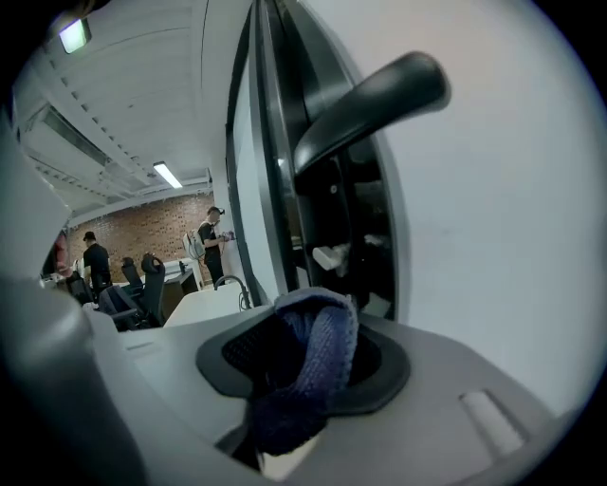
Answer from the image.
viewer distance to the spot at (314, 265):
14.0 cm
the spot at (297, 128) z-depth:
13.3 cm
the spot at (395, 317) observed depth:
11.0 cm
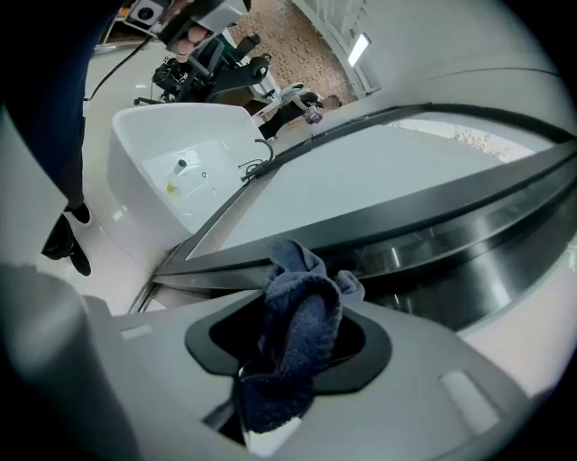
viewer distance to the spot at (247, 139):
139.4 cm
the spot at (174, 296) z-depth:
40.4 cm
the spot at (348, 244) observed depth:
17.4 cm
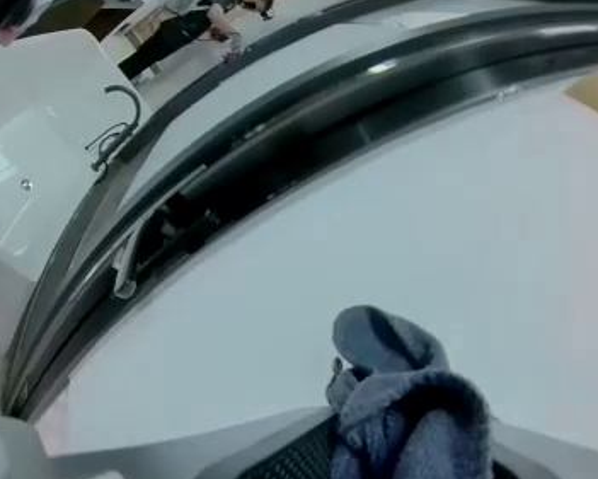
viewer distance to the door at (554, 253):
9.6 cm
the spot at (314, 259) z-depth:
19.2 cm
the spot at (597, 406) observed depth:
4.5 cm
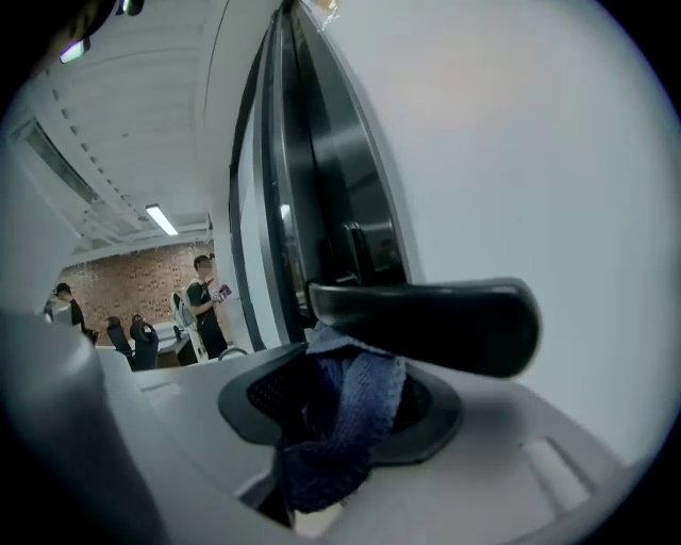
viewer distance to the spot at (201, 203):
231.4 cm
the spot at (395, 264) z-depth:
10.7 cm
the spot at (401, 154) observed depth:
9.7 cm
